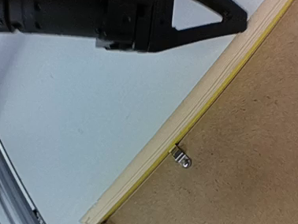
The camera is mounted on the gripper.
* **depth to the surface at (255,136) (cm):** 18
* **depth of the backing board at (288,120) (cm):** 17
* **the surface at (44,29) z-depth (cm):** 14
* **the surface at (255,183) distance to camera (cm):** 18
* **distance camera to the surface at (33,129) (cm):** 31
* **distance camera to the surface at (45,202) (cm):** 28
* **the surface at (289,40) camera range (cm):** 18
